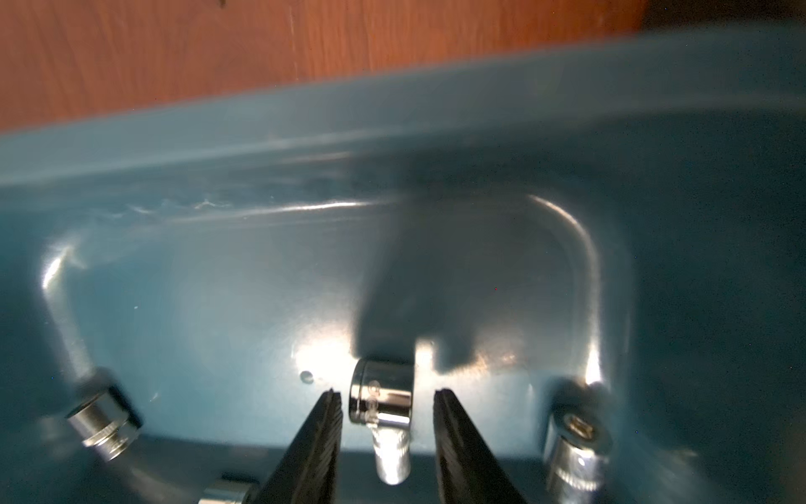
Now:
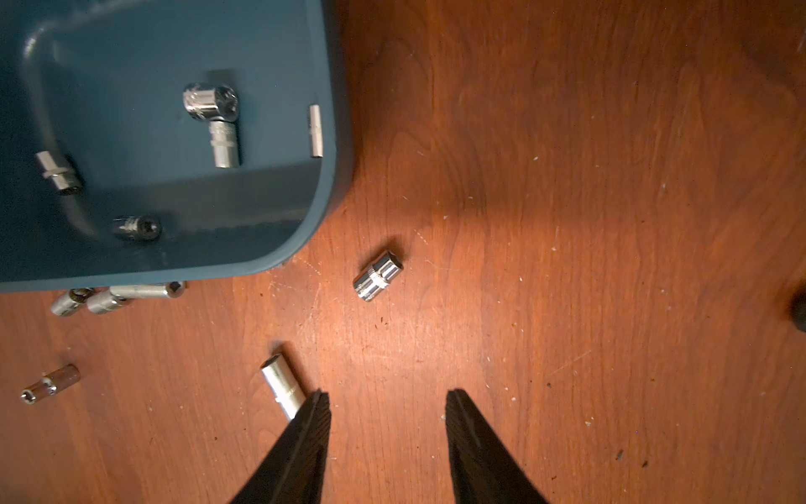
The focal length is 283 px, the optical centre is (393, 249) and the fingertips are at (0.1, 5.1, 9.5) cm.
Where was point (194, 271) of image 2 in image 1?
out of view
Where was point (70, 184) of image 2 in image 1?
[123, 442]
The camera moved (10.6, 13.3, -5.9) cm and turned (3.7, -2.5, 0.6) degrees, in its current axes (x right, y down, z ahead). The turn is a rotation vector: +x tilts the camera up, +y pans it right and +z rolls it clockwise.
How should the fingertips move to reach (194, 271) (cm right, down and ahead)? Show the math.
Match in image 1: out of view, so can't triangulate
Estimated depth ≈ 12.1 cm
Right of the camera = (x − centre x) × depth / focal length = (194 − 393) × 12.1 / 283 = -8.5 cm
Down from the camera = (y − centre y) × depth / focal length = (271 − 249) × 12.1 / 283 = 0.9 cm
Offset = (right, down, depth) − fingertips = (-8.5, 0.9, 12.1) − (0.1, 5.1, 9.5) = (-8.6, -4.2, 2.6) cm
Would the fingertips close on that exact spot? no
